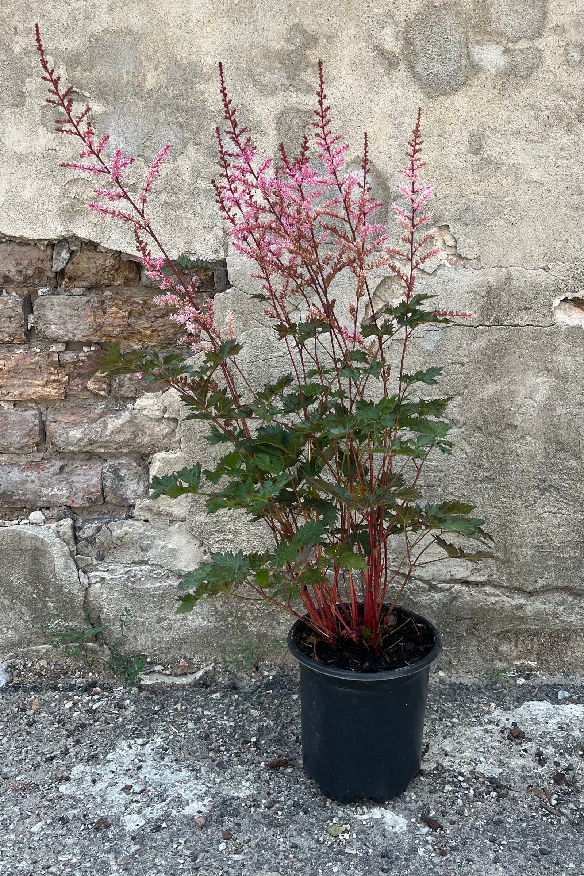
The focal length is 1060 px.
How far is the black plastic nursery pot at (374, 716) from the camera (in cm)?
123.5
